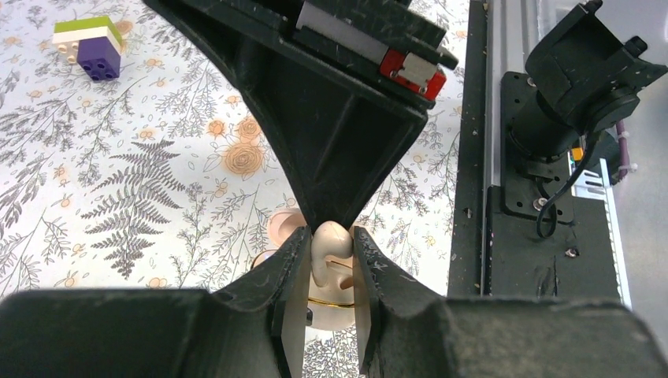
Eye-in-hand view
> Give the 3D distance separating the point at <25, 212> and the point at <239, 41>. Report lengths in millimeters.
about 377mm
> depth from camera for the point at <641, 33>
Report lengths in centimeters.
about 25.1cm
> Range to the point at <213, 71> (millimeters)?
about 436mm
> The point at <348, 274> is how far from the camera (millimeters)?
about 155mm
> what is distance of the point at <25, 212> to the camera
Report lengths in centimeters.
about 34.6cm
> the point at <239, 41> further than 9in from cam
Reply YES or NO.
NO
